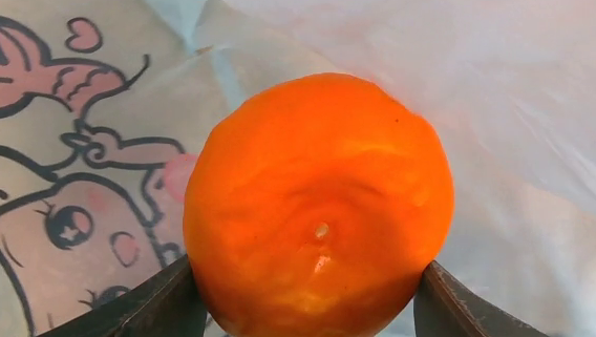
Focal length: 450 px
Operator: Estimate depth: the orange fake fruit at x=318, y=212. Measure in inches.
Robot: I'd say 4 in.
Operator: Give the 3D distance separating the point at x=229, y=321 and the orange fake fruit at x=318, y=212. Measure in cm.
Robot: roughly 4 cm
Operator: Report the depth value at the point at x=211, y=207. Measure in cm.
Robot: Roughly 11 cm.
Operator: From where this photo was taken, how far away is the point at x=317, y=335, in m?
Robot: The camera is 0.12 m from the point at x=317, y=335.
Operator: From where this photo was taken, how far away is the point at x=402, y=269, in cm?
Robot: 12 cm or so.
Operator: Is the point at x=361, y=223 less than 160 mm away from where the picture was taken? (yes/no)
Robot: Yes.
